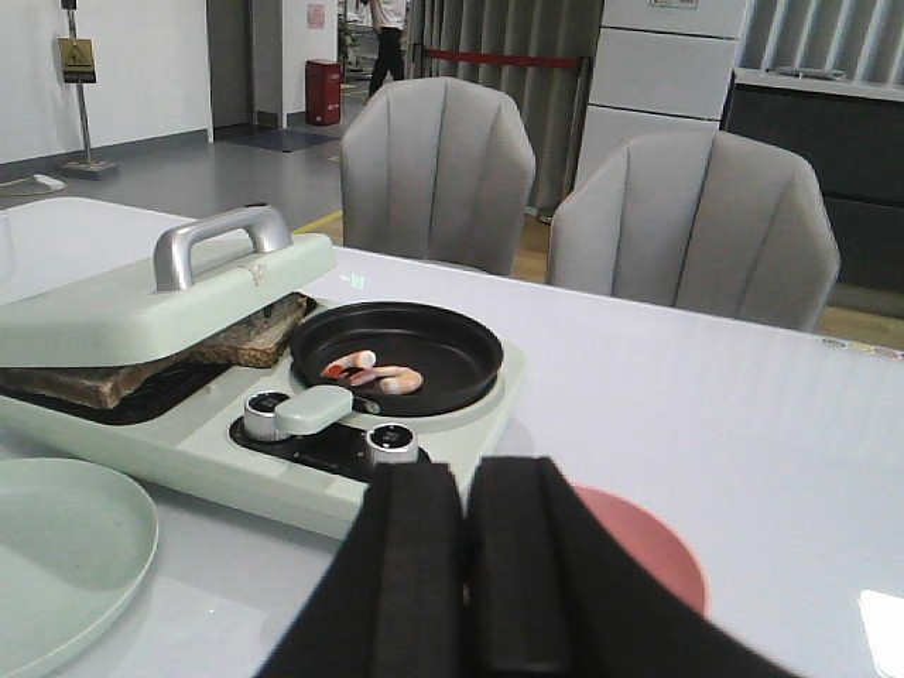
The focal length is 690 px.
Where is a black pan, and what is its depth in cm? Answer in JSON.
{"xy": [431, 339], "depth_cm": 60.2}
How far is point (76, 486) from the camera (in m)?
0.459
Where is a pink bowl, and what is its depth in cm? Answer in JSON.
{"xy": [636, 528], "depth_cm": 41.6}
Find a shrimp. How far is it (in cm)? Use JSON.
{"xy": [362, 359], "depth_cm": 52.1}
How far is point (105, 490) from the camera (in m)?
0.456
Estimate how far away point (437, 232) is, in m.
1.864
